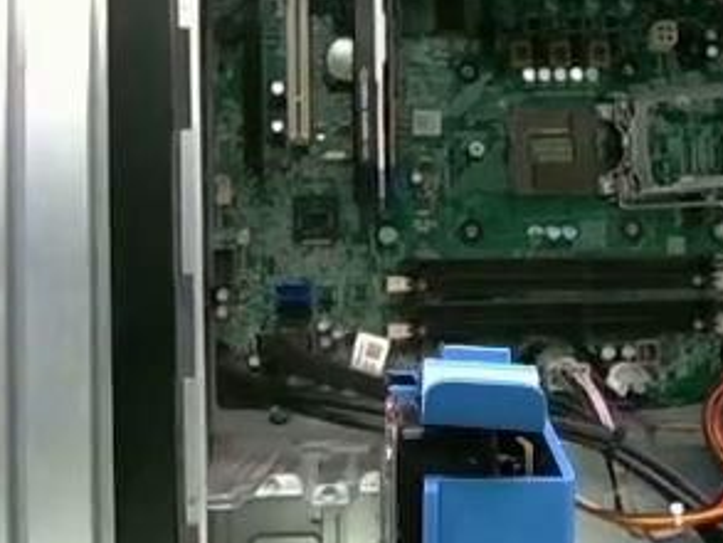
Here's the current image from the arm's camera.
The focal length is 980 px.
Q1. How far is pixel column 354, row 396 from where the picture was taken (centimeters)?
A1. ~38.0 cm

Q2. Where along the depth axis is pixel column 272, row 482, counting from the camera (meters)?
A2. ~0.310 m

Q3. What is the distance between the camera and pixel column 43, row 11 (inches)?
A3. ~18.9 in

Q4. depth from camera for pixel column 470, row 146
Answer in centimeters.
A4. ~45.2 cm

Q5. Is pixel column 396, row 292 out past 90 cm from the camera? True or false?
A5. False

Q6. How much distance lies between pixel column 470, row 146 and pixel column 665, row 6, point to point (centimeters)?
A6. ~11.5 cm

